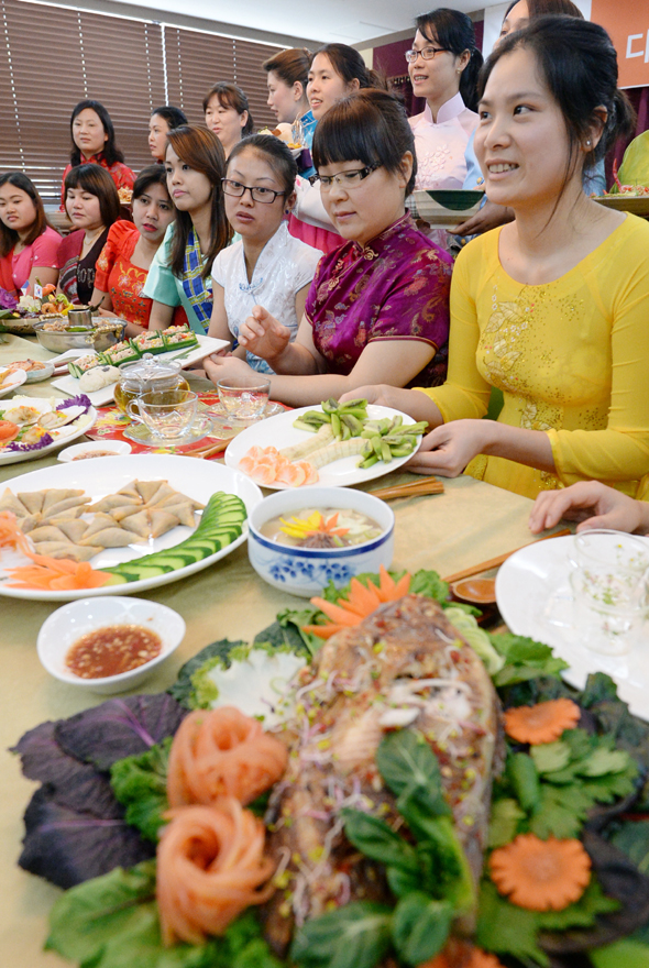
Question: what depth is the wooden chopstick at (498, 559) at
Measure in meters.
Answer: 0.789m

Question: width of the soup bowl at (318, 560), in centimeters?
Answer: 13.2cm

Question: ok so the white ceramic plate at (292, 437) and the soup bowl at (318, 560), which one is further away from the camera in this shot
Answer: the white ceramic plate

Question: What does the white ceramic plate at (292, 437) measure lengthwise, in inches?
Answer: 9.4in

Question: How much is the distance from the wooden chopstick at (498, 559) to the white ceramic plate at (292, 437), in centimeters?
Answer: 41.1cm

